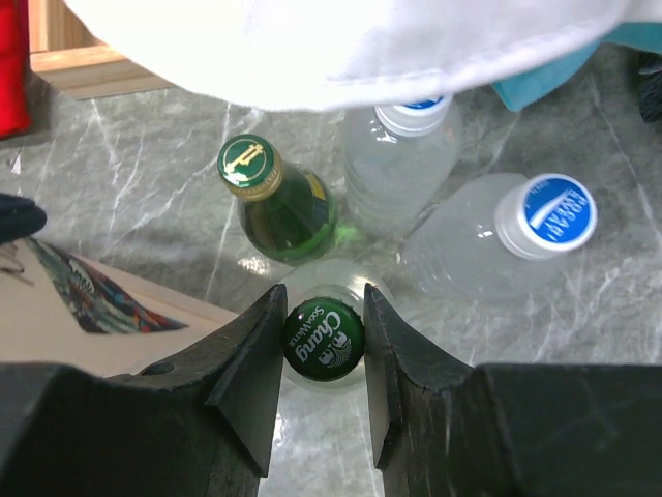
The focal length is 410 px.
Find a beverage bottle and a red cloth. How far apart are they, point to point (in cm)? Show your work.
Beverage bottle: at (494, 242), depth ≈ 17.6 cm
Red cloth: at (19, 116), depth ≈ 35.8 cm
Offset across the image ≈ 37.0 cm
Depth offset = 35.8 - 17.6 = 18.2 cm
Distance = √(offset across the image² + depth offset²) = √(37.0² + 18.2²) = 41.2 cm
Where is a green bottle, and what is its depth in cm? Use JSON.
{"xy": [288, 214], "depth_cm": 22.5}
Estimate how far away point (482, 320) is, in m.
0.348
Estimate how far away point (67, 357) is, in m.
0.166
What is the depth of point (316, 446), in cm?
34.0
